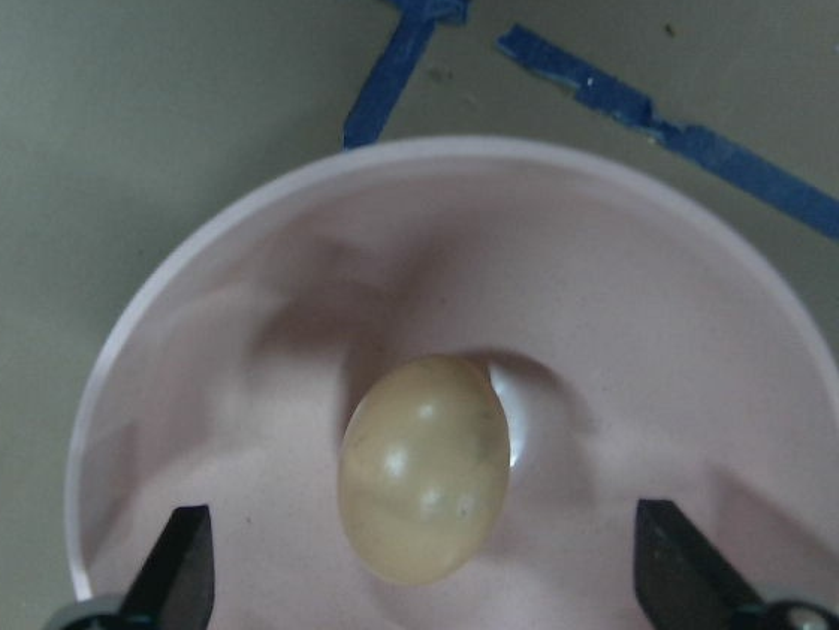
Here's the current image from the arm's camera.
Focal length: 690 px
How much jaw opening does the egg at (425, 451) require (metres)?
around 0.042 metres
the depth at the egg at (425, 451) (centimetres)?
around 16.3 centimetres
